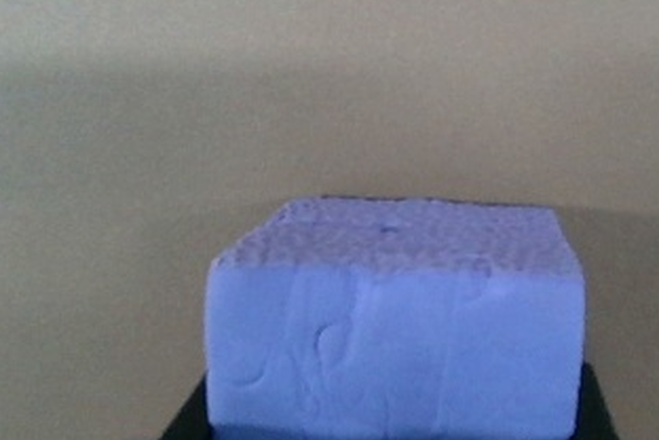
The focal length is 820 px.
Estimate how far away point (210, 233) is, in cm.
17.9
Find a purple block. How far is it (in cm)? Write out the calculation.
Pixel: (398, 339)
Endpoints: (210, 406), (573, 406)
Size in pixels = 573 - 210 = 363 px
Real size ≈ 5.6 cm
Distance from the camera = focal length · real size / size in pixels = 820 · 5.6 / 363 = 12.7 cm
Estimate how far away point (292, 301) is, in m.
0.124
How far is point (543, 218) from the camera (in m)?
0.164
